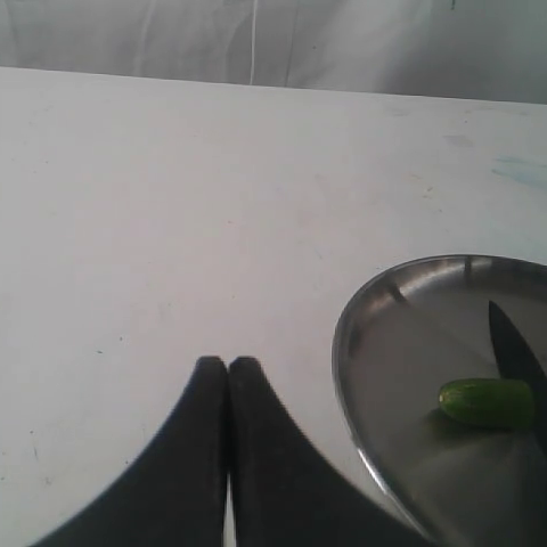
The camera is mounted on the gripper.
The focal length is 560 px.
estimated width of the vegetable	26 millimetres.
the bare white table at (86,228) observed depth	432 millimetres.
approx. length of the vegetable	49 millimetres.
